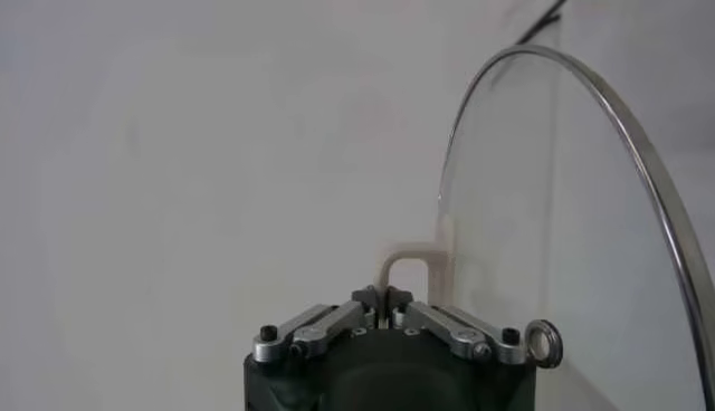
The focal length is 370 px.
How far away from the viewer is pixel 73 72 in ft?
1.708

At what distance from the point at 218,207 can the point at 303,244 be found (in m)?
0.136

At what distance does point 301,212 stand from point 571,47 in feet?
1.435

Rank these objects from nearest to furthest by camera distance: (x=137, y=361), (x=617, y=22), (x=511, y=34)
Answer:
(x=617, y=22) < (x=511, y=34) < (x=137, y=361)

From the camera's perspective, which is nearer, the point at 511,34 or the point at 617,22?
the point at 617,22

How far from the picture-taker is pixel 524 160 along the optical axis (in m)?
0.513

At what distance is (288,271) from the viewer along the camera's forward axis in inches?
21.56

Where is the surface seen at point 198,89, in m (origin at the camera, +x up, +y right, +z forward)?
(0.168, -0.231, 0.524)

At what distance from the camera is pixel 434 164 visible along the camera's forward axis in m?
0.528

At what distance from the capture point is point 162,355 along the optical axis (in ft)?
1.833

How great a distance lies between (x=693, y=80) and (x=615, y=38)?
0.127m

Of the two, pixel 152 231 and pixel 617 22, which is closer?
pixel 617 22

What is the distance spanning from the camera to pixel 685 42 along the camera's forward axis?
0.319 metres

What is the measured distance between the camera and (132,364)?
55.7cm

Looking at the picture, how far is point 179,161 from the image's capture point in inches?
21.01

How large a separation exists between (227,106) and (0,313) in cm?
45.7

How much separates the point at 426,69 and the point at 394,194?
0.181 meters

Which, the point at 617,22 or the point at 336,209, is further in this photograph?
the point at 336,209

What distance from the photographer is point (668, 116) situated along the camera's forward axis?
0.335 metres

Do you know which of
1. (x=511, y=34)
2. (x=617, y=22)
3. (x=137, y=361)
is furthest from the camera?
(x=137, y=361)

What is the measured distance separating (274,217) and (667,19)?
495 millimetres

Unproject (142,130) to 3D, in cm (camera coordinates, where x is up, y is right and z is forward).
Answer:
(11.2, -31.5, 53.0)

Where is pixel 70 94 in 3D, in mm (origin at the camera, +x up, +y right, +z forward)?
(162, -415, 523)
